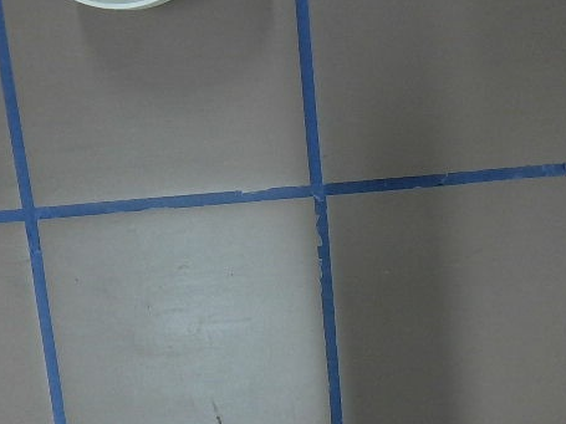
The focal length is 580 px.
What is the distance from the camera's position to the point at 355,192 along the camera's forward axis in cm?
47.7

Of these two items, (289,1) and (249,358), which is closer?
(289,1)

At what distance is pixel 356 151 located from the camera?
0.473 metres

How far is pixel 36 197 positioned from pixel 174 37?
6.81 inches

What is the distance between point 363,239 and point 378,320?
0.234 ft

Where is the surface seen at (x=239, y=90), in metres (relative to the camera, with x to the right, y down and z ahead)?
(-0.035, -0.098, 0.472)

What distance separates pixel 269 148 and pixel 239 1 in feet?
0.383

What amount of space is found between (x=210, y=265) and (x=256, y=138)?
0.113 meters

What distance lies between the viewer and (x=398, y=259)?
481 millimetres

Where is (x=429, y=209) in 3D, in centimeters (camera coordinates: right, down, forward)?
(12.2, -0.2, 47.6)

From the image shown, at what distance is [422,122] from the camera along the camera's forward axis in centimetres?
46.9

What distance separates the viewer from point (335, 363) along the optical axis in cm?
49.3

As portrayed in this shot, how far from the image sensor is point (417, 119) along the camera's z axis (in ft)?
1.537

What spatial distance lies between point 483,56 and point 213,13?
0.218m

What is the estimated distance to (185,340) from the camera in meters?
0.495

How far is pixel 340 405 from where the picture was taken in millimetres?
496

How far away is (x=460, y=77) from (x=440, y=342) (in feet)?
0.728

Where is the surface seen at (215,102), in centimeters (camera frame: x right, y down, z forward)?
(-5.4, -8.8, 47.3)

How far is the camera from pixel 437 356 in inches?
19.25
